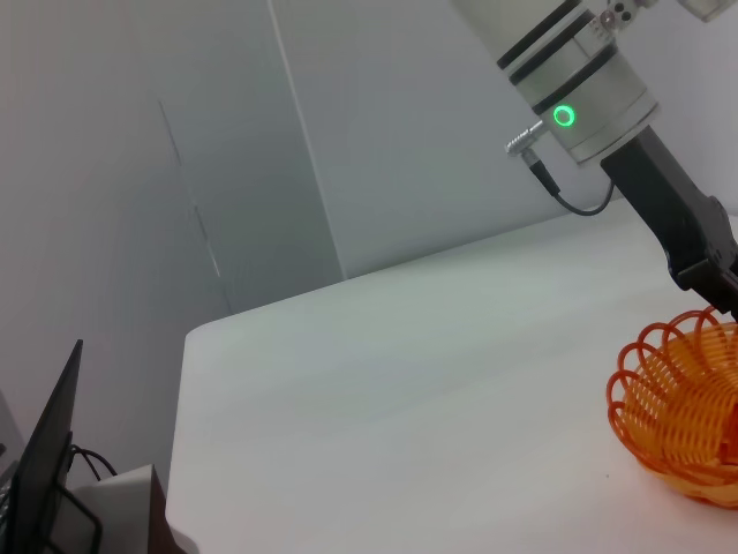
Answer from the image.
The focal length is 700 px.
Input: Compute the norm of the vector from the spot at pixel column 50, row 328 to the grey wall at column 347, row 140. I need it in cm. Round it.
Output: 66 centimeters or so.
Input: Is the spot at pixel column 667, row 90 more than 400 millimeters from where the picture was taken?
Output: Yes
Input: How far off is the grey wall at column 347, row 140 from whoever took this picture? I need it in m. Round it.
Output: Somewhere near 0.83 meters.
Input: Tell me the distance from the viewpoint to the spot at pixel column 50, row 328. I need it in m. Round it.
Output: Looks like 1.17 meters.
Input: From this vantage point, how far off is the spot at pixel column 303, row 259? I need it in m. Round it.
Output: It's roughly 1.20 meters from the lens.
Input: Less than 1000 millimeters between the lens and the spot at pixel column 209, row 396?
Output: Yes
